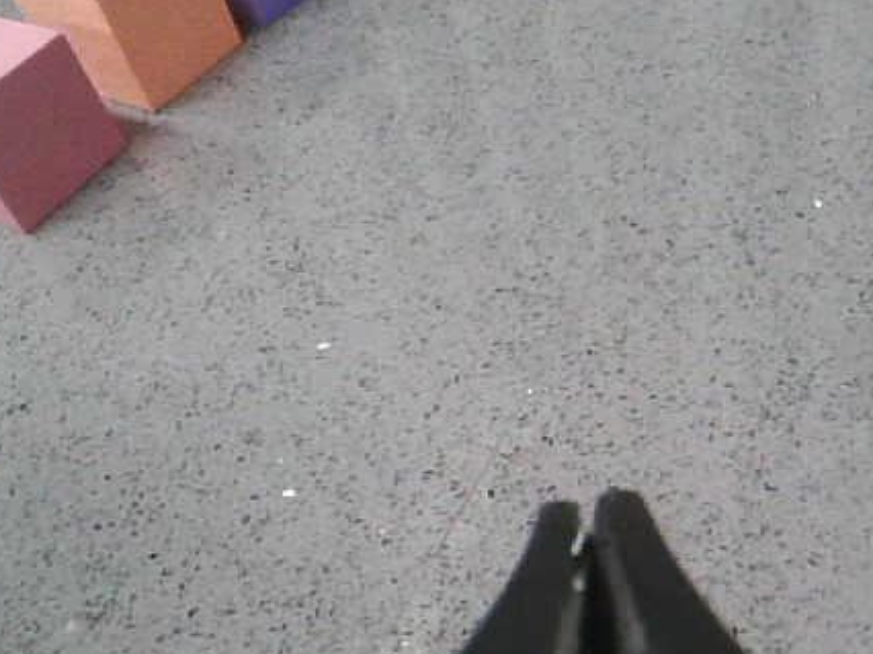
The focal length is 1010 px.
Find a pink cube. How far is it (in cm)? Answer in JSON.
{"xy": [27, 132], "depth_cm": 40.1}
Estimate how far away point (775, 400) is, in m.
0.321
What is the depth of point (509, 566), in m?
0.292
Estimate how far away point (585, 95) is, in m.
0.438
